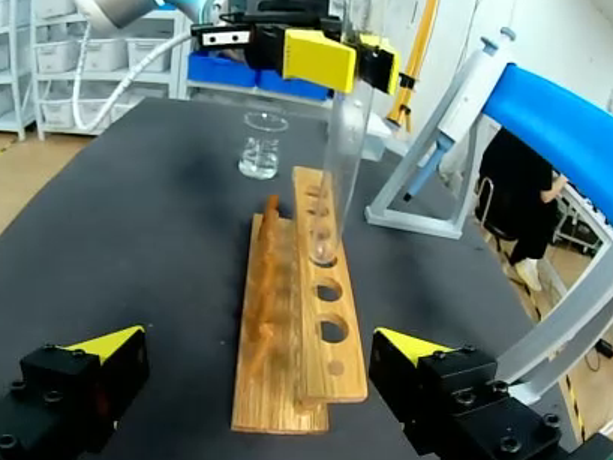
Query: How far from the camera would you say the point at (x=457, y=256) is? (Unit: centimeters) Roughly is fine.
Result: ~43 cm
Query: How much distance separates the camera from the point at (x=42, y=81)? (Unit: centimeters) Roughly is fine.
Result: ~158 cm
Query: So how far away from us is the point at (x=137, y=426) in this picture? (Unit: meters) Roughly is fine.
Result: ~0.17 m
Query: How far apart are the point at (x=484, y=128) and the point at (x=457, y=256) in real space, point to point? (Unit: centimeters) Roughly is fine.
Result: ~18 cm
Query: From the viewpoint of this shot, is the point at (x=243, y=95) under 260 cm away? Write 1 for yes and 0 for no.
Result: 1
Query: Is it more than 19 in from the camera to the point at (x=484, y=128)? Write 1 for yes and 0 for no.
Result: 0
